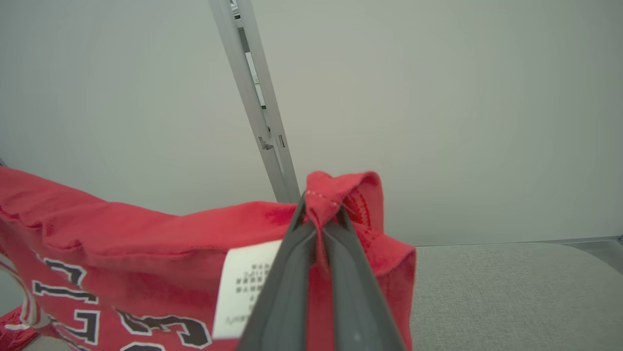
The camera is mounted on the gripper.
the spot at pixel (91, 167) distance to camera: 76.3 cm.
depth of the spot at pixel (190, 59): 54.6 cm.
depth at the spot at pixel (565, 38): 43.0 cm.
distance the spot at pixel (91, 167) to the spot at pixel (565, 38): 127.4 cm.
straight-line distance the spot at pixel (318, 119) to the spot at pixel (398, 224): 39.6 cm.
